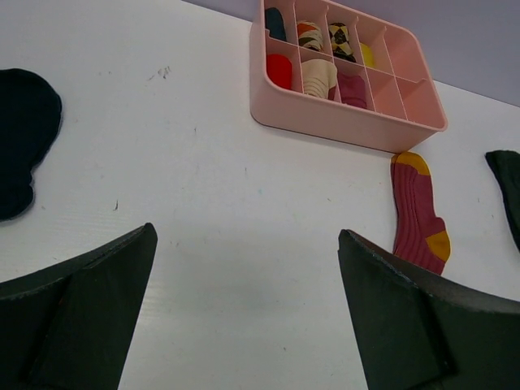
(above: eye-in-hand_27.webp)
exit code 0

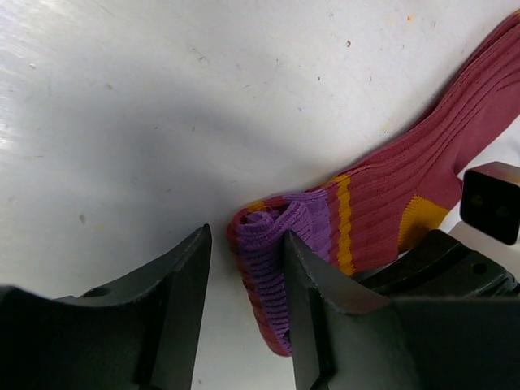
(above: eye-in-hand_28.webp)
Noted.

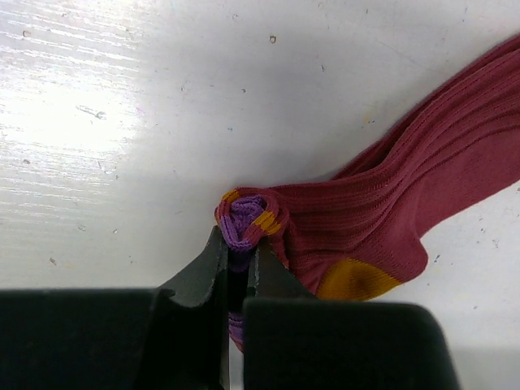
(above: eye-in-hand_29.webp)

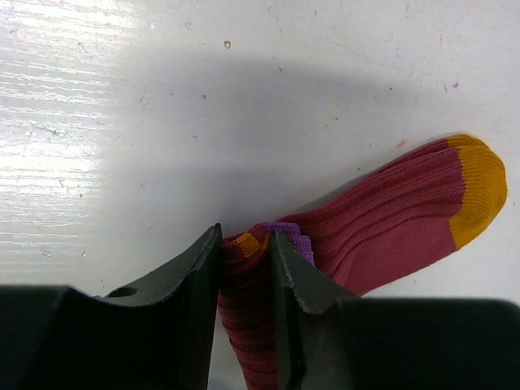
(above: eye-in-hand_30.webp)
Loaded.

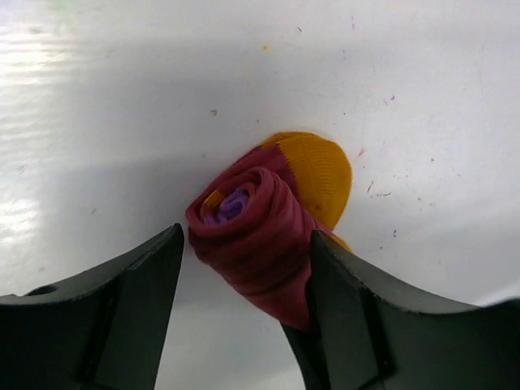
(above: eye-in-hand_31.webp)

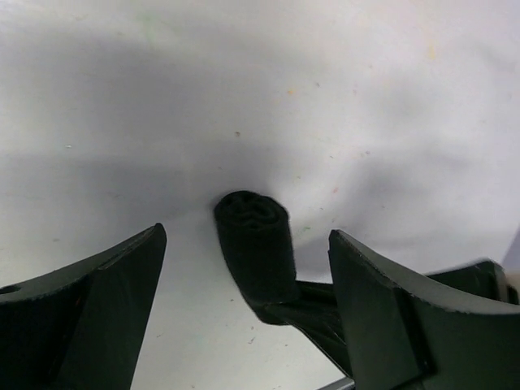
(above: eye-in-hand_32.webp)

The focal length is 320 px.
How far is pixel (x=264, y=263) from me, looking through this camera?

19.5 cm

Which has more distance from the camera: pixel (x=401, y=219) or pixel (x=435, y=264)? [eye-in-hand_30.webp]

Pixel (x=435, y=264)

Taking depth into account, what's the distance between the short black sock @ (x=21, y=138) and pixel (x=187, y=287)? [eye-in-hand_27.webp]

23.9 cm

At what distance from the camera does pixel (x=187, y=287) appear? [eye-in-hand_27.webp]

33.9 cm

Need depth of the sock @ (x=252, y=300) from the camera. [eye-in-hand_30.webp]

13.6 cm

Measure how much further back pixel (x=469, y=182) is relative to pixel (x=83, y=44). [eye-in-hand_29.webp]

6.0 cm

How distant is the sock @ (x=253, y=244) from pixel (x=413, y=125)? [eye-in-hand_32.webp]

19.2 cm

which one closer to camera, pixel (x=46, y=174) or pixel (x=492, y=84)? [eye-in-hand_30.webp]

Pixel (x=46, y=174)

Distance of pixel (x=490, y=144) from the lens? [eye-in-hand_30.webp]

18.6 cm

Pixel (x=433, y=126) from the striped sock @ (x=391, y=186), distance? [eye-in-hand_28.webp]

4.6 cm

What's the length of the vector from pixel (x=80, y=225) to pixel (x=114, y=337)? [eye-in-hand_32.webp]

8.2 cm

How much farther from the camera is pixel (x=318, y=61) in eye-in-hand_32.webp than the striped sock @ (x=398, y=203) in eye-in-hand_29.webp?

3.9 cm

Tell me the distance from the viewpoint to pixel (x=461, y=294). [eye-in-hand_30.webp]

23.1 cm

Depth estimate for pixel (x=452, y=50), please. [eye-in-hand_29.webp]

14.2 cm

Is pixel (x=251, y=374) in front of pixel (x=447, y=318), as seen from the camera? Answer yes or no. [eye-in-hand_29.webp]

Yes

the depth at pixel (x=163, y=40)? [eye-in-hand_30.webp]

12.1 cm

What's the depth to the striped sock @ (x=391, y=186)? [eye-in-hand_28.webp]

19.9 cm

